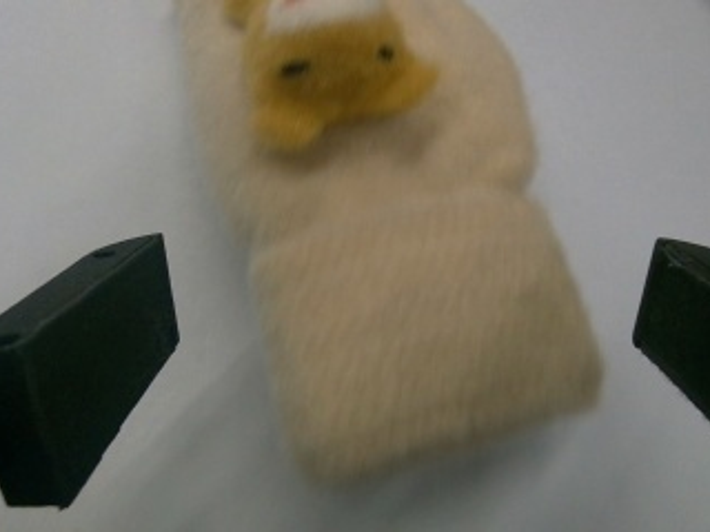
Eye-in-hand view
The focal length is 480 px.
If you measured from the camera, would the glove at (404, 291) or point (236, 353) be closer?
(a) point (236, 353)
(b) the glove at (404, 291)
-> b
